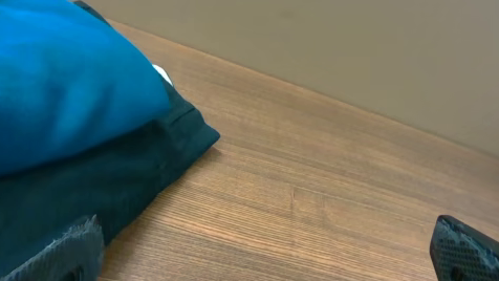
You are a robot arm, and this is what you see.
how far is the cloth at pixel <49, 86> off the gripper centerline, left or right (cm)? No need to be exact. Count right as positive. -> -13
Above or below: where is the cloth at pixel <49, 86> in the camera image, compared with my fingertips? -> above
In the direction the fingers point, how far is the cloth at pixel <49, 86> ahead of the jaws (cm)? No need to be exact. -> 12
